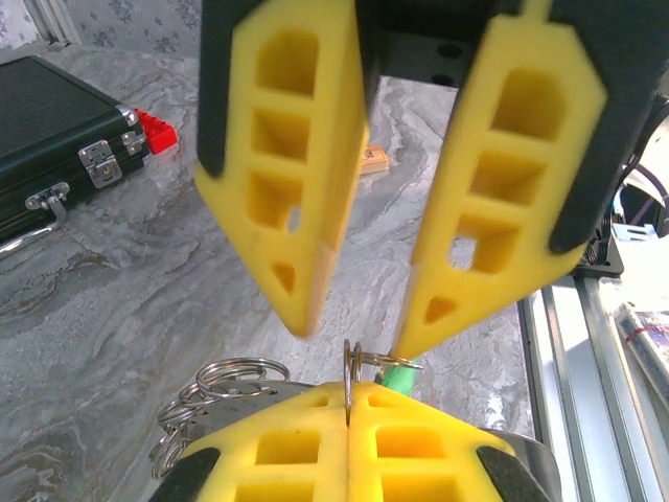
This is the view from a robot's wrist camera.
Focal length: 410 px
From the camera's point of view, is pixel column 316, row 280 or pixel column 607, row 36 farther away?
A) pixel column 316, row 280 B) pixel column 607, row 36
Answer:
A) pixel column 316, row 280
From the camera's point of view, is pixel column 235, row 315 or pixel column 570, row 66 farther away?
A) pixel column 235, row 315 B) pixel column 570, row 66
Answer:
A) pixel column 235, row 315
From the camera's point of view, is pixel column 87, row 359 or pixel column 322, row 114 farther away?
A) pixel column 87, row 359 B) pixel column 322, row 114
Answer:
A) pixel column 87, row 359
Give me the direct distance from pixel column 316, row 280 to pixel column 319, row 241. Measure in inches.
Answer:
0.3 in
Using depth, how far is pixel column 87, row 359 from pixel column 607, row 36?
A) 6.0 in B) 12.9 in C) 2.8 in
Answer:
B) 12.9 in
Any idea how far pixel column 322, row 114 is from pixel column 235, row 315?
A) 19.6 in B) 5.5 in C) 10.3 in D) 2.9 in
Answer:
C) 10.3 in
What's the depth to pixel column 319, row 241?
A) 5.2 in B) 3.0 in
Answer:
B) 3.0 in
